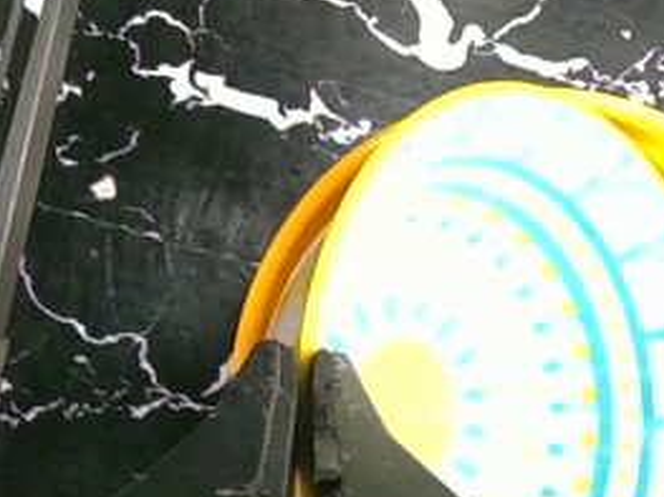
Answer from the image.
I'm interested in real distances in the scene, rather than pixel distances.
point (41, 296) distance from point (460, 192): 5 in.
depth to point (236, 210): 11 in.
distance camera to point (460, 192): 8 in.
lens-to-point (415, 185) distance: 8 in.
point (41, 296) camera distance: 10 in.
